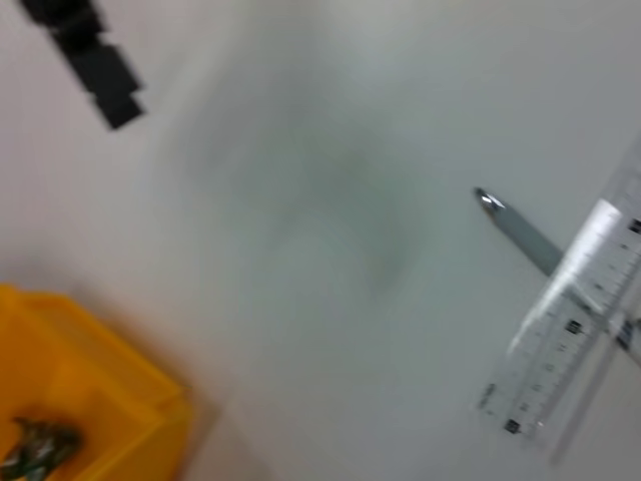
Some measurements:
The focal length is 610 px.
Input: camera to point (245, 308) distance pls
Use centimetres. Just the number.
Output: 38.4
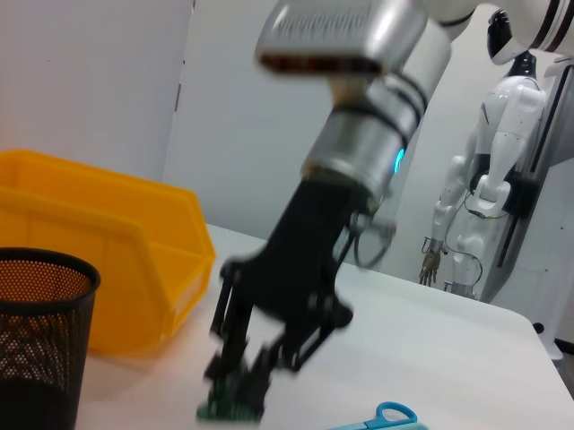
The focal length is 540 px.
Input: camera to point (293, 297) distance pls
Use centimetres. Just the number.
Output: 33.2
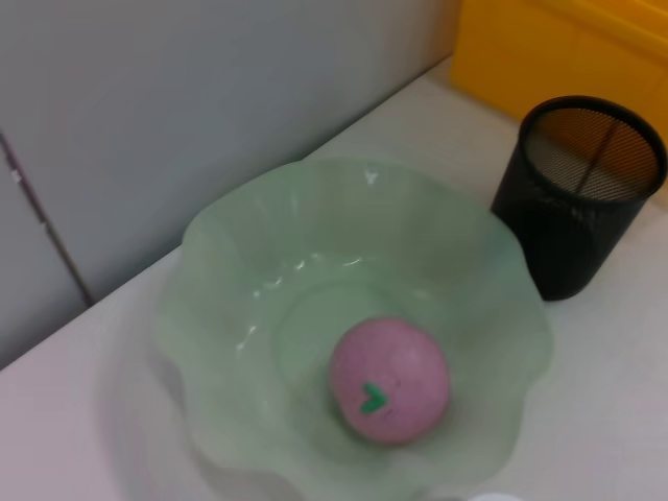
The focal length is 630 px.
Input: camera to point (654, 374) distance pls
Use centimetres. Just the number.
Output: 39.4
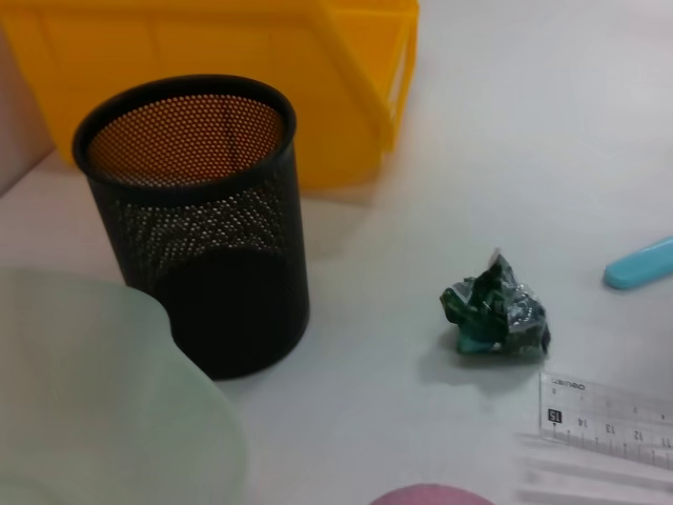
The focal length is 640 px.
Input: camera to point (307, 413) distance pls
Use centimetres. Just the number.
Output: 26.4
